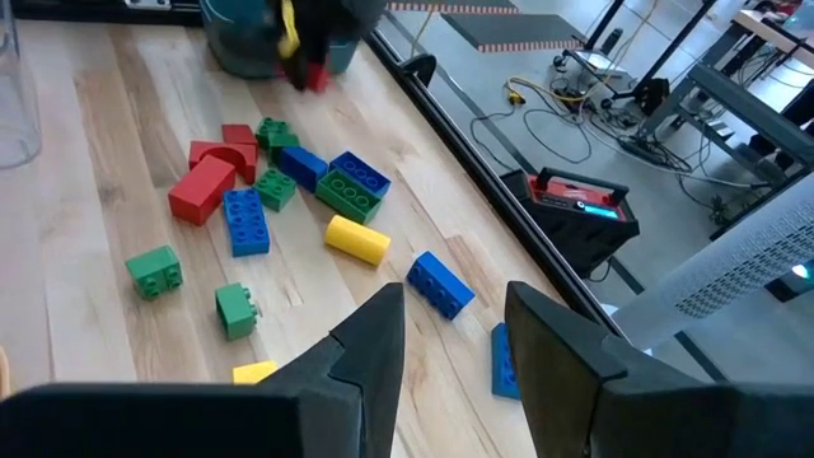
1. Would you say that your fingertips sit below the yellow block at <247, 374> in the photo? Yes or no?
No
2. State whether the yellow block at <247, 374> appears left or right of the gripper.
Left
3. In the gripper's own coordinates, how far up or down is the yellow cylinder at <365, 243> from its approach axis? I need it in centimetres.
Down: 9.6 centimetres
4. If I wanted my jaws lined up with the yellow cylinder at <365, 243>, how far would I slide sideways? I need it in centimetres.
Left: 5.6 centimetres
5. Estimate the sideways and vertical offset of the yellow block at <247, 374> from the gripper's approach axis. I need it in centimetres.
Left: 12.7 centimetres, then down: 14.0 centimetres
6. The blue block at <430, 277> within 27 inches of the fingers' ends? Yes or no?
Yes
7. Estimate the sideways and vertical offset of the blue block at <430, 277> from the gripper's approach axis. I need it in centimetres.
Right: 0.6 centimetres, then down: 12.5 centimetres
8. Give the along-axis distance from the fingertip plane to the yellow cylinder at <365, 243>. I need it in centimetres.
27.5 centimetres
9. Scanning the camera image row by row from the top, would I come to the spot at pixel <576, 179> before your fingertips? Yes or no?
Yes
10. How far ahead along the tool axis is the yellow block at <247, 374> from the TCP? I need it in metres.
0.139 metres
